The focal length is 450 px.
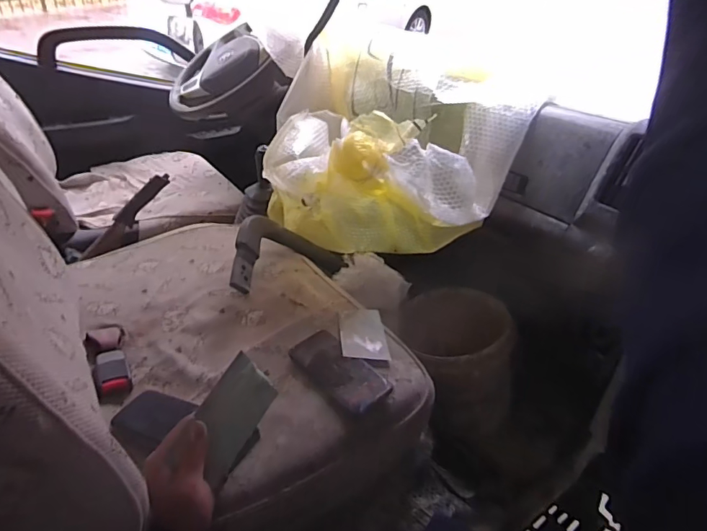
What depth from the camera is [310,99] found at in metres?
1.145

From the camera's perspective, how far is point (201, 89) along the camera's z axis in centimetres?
128.8

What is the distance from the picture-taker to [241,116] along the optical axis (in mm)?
1640

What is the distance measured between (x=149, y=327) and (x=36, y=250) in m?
0.235

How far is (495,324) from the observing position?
1.066 metres

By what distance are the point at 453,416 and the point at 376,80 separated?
777 mm

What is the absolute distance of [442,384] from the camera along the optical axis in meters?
0.991

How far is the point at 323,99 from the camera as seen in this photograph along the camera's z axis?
45.58 inches

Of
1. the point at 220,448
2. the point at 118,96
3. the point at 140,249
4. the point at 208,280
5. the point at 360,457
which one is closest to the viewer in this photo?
the point at 220,448

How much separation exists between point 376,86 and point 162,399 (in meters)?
0.784

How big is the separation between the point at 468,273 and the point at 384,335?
40.8 centimetres

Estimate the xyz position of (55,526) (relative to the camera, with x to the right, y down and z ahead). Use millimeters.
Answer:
(-238, 208, 353)

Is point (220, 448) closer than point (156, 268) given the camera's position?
Yes

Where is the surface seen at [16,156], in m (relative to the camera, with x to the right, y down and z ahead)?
(-0.677, -0.218, 0.886)

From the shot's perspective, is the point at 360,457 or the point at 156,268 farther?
the point at 156,268

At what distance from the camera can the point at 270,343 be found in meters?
0.743

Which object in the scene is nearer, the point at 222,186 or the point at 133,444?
the point at 133,444

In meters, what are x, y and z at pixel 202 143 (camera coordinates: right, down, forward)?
(-0.549, -0.444, 1.629)

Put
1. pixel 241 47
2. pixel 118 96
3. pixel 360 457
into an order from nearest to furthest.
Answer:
pixel 360 457
pixel 241 47
pixel 118 96

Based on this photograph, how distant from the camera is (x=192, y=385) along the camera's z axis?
0.689 m

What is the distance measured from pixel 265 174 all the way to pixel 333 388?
43.8 cm

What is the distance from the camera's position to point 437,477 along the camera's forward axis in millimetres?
822

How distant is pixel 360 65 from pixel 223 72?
0.429 m
